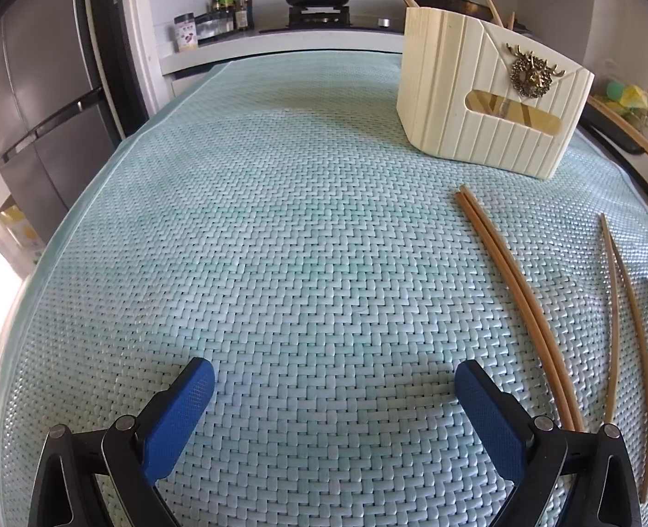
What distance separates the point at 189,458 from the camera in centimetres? 8.6
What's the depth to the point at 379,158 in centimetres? 21.1
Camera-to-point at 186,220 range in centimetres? 17.3
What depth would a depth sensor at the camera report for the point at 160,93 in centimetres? 55.8
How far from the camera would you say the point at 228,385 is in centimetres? 10.7
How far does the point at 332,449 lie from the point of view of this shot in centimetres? 9.0
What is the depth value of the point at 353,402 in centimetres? 10.3
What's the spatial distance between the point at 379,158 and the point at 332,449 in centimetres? 19.9
